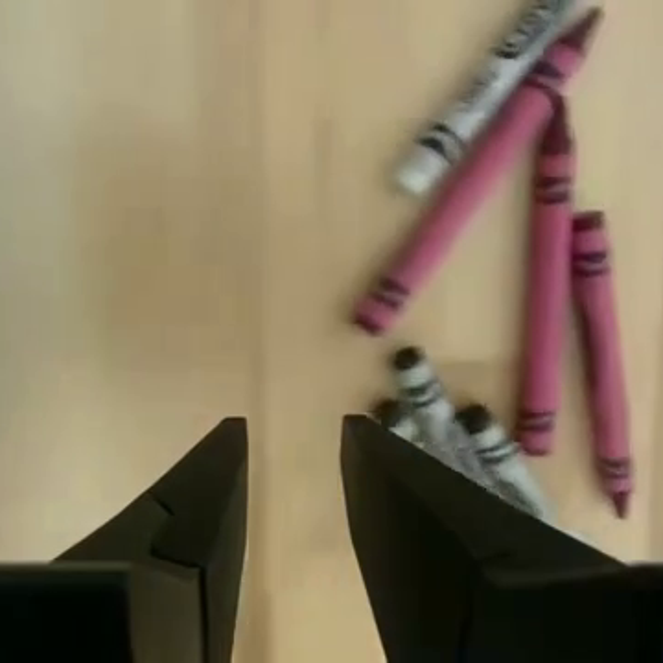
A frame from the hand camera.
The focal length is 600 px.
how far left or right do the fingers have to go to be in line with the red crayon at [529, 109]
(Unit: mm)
55 millimetres to the right
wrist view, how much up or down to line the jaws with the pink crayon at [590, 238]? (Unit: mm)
26 millimetres up
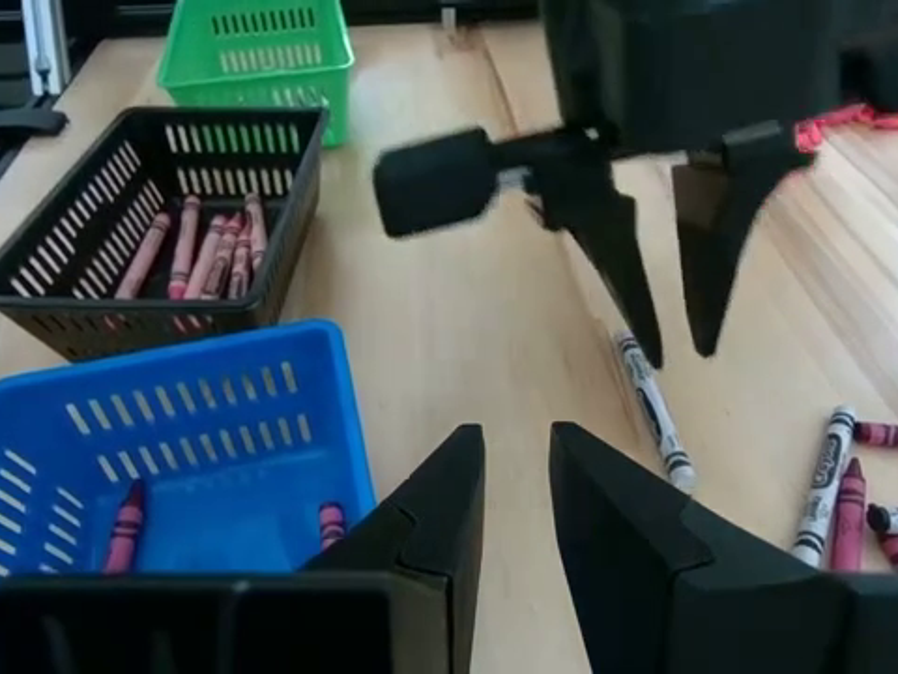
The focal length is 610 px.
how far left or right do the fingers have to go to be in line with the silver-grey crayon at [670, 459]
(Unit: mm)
67 millimetres to the right
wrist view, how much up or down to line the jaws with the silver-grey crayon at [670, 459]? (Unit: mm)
67 millimetres down
